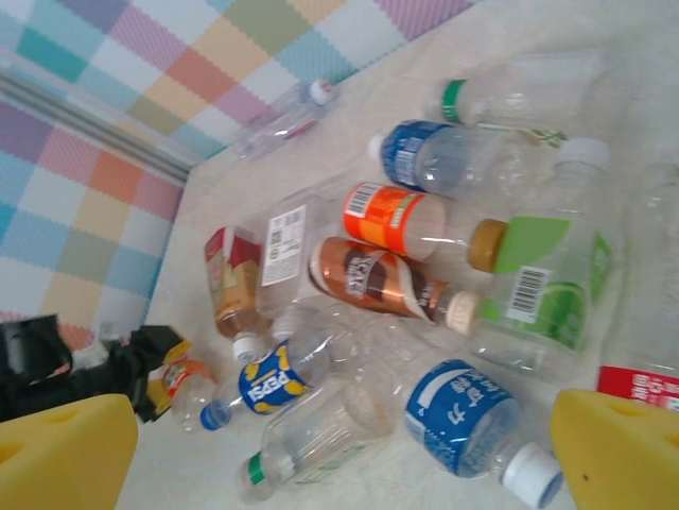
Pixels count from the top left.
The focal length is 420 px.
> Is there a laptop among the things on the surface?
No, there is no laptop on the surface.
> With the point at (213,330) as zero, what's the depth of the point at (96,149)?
~225 millimetres
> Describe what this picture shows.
Many plastic drink bottles lie scattered on a pale surface beside colourful checked panels, with yellow gripper fingers at the bottom edge and a black and yellow device at the left.
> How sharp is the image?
Somewhat soft and blurry.
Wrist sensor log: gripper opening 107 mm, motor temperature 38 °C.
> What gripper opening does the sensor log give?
107 mm
